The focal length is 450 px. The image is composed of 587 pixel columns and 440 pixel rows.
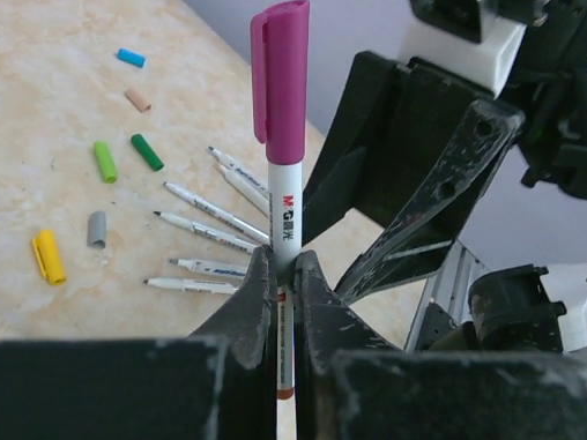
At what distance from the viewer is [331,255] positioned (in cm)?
53.1

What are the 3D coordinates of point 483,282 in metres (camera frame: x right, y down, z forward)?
(0.187, 0.061, 0.448)

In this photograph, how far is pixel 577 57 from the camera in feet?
0.72

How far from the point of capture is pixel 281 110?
115 millimetres

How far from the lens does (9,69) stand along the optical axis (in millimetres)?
408

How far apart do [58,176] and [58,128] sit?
0.06m

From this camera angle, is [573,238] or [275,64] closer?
[275,64]

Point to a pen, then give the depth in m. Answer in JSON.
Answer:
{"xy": [283, 208], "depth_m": 0.130}

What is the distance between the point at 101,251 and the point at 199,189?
0.14 metres

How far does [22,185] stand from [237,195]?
212mm

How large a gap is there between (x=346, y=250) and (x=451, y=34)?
36.7 centimetres

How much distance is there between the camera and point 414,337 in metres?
0.53

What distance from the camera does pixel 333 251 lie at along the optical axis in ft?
1.77

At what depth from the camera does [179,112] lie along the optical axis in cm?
52.6

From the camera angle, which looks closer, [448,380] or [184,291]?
[448,380]

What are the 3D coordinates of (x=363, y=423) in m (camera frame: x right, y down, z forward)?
(0.005, 0.014, 0.032)

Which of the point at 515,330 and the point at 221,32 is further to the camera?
the point at 221,32

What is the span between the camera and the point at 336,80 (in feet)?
2.37
